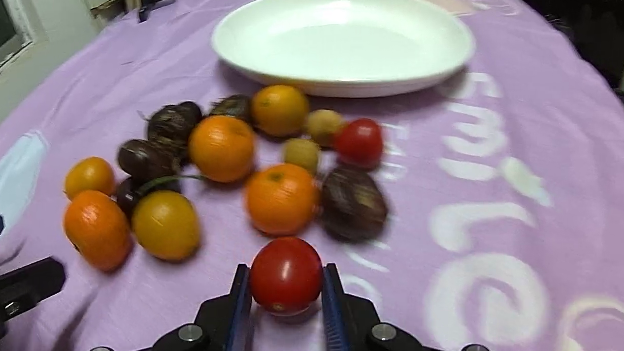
If the camera panned right, would the white plate located at x=455, y=30's distance from the centre of the view grow?
No
If the white plate located at x=455, y=30 were slid sideways to the nearer side edge of the photo, which edge would it reach, right or left?
Right
